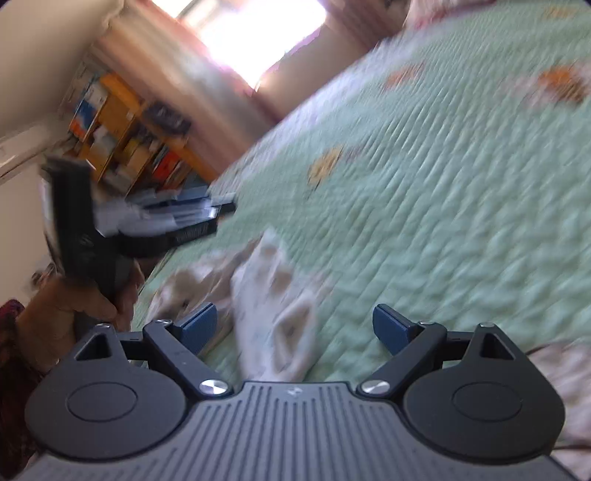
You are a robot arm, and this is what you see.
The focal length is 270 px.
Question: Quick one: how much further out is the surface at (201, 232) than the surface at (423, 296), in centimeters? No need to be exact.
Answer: Approximately 4 cm.

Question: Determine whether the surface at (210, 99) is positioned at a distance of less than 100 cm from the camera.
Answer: No.

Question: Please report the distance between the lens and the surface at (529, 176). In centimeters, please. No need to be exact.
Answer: Approximately 14 cm.

